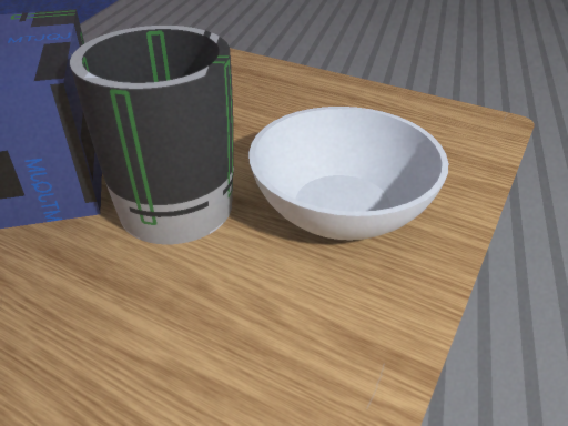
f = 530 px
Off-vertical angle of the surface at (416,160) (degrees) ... 26°
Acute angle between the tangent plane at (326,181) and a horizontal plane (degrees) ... 2°
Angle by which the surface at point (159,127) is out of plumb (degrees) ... 1°
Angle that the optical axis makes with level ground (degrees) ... 39°
